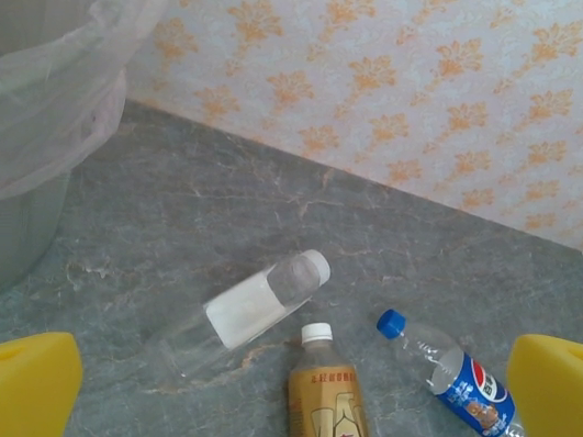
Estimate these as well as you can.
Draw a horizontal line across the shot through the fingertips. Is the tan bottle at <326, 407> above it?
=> no
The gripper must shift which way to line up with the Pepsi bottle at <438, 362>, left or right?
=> right
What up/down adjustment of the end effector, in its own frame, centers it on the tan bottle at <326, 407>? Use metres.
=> down 0.259 m
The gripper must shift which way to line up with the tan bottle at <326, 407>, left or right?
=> right
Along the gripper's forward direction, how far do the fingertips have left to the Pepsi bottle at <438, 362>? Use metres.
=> 0.277 m
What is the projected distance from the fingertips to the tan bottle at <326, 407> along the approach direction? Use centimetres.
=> 18.7 cm
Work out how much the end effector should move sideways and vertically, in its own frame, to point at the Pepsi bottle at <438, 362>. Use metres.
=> right 0.160 m / down 0.300 m
